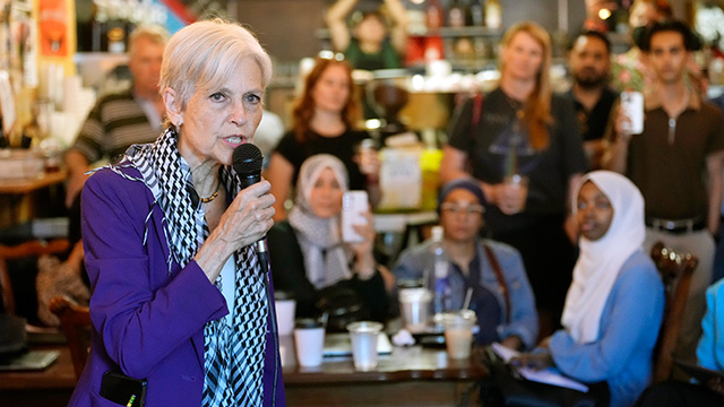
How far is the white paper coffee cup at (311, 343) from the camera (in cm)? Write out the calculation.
Edge pixels: (310, 318), (306, 368)
True size ≈ 14.9 cm
Size in pixels = √((310 − 306)² + (368 − 318)²) = 50 px
Focal length ≈ 940 px
Distance from the camera = focal length × true size / size in pixels = 940 × 14.9 / 50 = 280.1 cm
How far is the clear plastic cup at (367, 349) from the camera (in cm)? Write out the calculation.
Edge pixels: (364, 321), (364, 371)
True size ≈ 14.6 cm
Size in pixels = 371 − 321 = 50 px
Distance from the camera = focal length × true size / size in pixels = 940 × 14.6 / 50 = 274.5 cm
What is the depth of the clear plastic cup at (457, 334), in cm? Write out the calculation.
Edge pixels: (459, 310), (459, 360)
True size ≈ 15.1 cm
Size in pixels = 360 − 310 = 50 px
Distance from the camera = focal length × true size / size in pixels = 940 × 15.1 / 50 = 283.9 cm
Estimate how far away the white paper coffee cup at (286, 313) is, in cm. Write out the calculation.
Edge pixels: (283, 291), (285, 336)
True size ≈ 15.0 cm
Size in pixels = √((285 − 283)² + (336 − 291)²) = 45 px
Distance from the camera = focal length × true size / size in pixels = 940 × 15.0 / 45 = 313.3 cm
